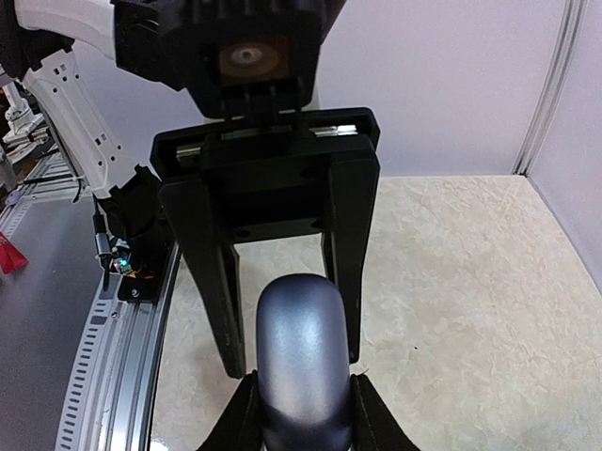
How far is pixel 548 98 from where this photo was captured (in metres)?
0.50

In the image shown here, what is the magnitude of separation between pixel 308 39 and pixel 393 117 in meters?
0.55

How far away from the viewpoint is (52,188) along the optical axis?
0.64 meters

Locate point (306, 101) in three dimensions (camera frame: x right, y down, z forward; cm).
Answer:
(0.1, -3.6, 9.0)

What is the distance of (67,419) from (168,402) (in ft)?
0.52

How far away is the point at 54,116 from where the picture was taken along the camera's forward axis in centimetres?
28.8

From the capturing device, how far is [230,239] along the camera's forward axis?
0.15 meters

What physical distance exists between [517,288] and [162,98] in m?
0.69

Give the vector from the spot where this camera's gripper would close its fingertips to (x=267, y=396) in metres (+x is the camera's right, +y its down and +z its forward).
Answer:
(-0.011, -0.007, -0.016)

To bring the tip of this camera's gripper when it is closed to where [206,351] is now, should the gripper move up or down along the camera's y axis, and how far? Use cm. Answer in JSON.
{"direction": "down", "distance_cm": 10.8}

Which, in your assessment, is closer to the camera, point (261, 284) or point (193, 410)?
point (193, 410)

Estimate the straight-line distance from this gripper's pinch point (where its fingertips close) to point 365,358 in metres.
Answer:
0.30

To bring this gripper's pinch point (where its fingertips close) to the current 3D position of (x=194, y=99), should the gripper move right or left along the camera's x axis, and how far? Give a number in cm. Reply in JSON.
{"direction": "left", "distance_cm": 3.1}

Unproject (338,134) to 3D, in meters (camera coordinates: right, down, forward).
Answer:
(0.015, -0.038, 0.132)

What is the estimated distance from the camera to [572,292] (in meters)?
0.39

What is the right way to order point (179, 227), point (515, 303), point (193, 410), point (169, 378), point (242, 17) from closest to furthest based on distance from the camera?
point (242, 17) → point (179, 227) → point (193, 410) → point (169, 378) → point (515, 303)

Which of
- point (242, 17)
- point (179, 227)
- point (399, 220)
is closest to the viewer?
point (242, 17)

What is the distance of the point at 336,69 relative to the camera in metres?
0.49

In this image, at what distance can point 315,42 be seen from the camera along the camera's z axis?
2.56 inches

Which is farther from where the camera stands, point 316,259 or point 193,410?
point 316,259

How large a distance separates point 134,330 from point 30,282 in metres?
0.28

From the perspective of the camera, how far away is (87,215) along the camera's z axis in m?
0.56

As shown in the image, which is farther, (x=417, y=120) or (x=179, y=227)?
(x=417, y=120)

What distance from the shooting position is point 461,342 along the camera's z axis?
1.192 feet

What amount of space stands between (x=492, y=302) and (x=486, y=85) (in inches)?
15.84

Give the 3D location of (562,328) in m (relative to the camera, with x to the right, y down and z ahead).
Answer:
(0.388, 0.156, 0.353)

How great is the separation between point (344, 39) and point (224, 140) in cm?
43.4
